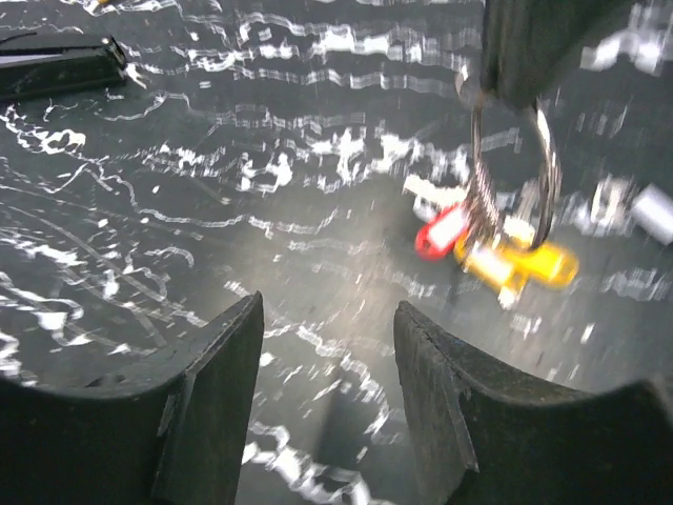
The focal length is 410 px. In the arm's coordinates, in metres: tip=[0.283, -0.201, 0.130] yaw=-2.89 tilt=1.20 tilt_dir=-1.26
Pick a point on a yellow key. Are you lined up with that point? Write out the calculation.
Yellow key: at (485, 262)
Where the gripper would land, going straight down: (355, 344)
Error right in the image ~ 0.083 m
Error up in the image ~ 0.049 m
Image right, in the arm's axes = (cos(yaw), sin(yaw)) = (cos(-2.89), sin(-2.89)) = (-0.969, -0.249)
Image up, in the arm's axes = (-sin(yaw), cos(yaw)) = (0.249, -0.969)
Move = error right * image right + error up * image up = 0.083 * (-0.969, -0.249) + 0.049 * (0.249, -0.969) = (-0.068, -0.068) m
Target = tip + move = (0.283, -0.201) + (-0.068, -0.068) = (0.215, -0.269) m
Distance to move = sqrt((-0.068)**2 + (-0.068)**2) = 0.096 m
Lined up (within 0.02 m)? 0.096 >= 0.02, so no
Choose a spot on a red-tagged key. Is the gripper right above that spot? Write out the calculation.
Red-tagged key: at (437, 237)
Where the gripper would land, going straight down: (355, 344)
Error right in the image ~ 0.055 m
Error up in the image ~ 0.068 m
Image right, in the arm's axes = (cos(yaw), sin(yaw)) = (cos(-2.89), sin(-2.89)) = (-0.969, -0.249)
Image up, in the arm's axes = (-sin(yaw), cos(yaw)) = (0.249, -0.969)
Move = error right * image right + error up * image up = 0.055 * (-0.969, -0.249) + 0.068 * (0.249, -0.969) = (-0.036, -0.080) m
Target = tip + move = (0.283, -0.201) + (-0.036, -0.080) = (0.247, -0.281) m
Distance to move = sqrt((-0.036)**2 + (-0.080)**2) = 0.088 m
Lined up (within 0.02 m)? 0.088 >= 0.02, so no
